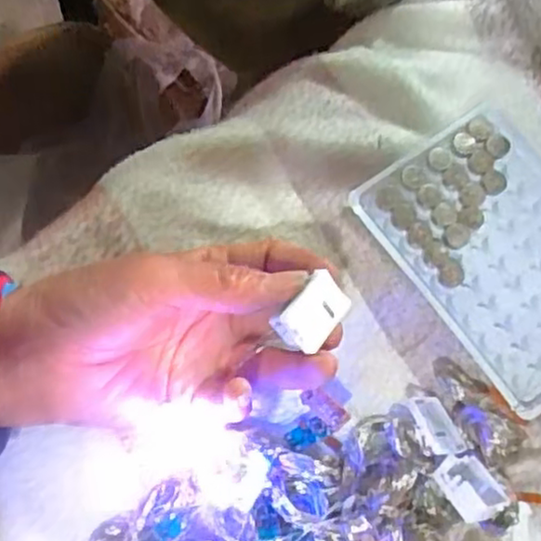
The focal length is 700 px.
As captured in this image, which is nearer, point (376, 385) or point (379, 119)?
point (376, 385)

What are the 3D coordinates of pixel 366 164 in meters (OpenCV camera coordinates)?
(0.045, -0.050, 0.352)

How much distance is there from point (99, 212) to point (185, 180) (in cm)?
4.4

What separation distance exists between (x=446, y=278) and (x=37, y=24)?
2.359 ft

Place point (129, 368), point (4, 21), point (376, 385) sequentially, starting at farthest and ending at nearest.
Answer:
point (4, 21), point (376, 385), point (129, 368)

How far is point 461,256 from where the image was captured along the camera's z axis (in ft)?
1.133

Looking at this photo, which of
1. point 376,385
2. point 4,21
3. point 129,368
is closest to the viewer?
point 129,368

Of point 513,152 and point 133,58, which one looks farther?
point 133,58

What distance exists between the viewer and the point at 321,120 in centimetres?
35.4

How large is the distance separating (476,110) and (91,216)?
19.6 cm

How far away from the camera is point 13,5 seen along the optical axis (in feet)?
2.768

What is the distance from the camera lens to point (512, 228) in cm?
35.6

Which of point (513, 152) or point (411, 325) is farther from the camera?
point (513, 152)

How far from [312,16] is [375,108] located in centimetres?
11.2

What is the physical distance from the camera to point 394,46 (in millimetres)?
380

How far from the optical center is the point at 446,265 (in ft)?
1.126

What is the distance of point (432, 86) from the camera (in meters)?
0.371

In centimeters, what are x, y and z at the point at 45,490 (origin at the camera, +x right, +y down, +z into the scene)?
(-9.7, 9.5, 28.7)

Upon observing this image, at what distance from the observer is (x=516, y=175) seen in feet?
1.193

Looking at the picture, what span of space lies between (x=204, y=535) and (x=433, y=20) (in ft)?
0.912

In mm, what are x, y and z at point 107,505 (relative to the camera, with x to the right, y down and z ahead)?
(-70, 102, 291)

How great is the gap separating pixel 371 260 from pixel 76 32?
660 mm

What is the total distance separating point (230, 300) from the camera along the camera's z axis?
0.261m
